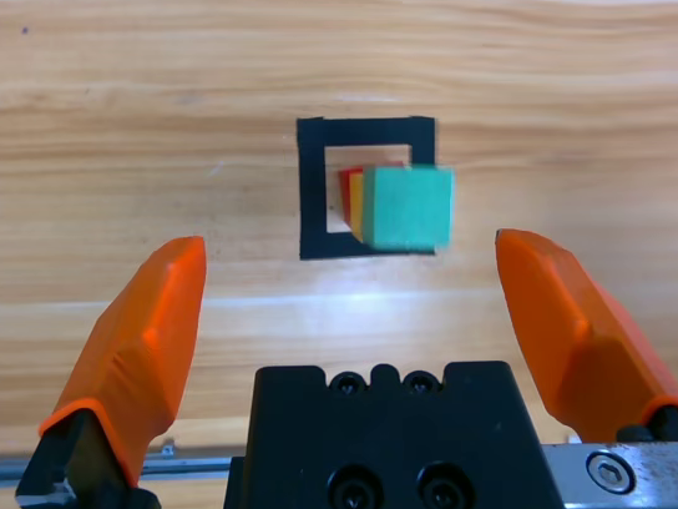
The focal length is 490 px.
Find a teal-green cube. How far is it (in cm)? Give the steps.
Location: (410, 201)
Opposite edges: (408, 167), (408, 250)
Span in the image = 250 - 167 = 83 px
True span: about 4.1 cm
Distance from the camera = focal length * true span / span in the image = 490 * 4.1 / 83 = 24.2 cm
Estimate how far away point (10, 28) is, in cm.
34.0
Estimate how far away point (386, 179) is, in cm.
24.4
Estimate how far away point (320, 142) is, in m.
0.359
